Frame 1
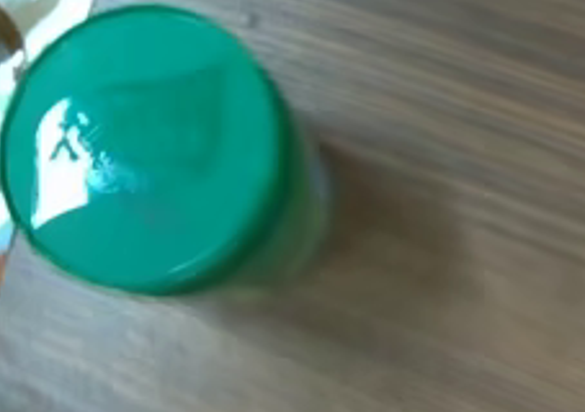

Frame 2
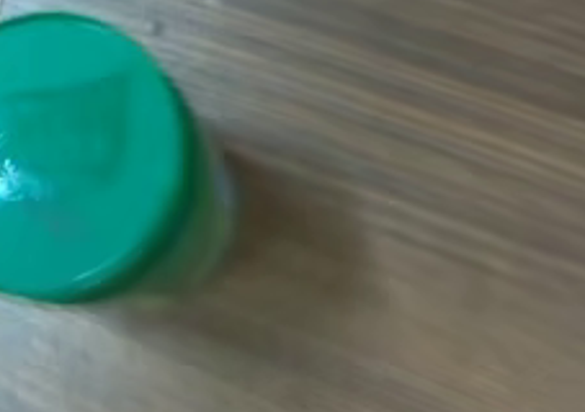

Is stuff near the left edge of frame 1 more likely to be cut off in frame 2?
yes
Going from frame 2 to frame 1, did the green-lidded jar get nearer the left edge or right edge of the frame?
right edge
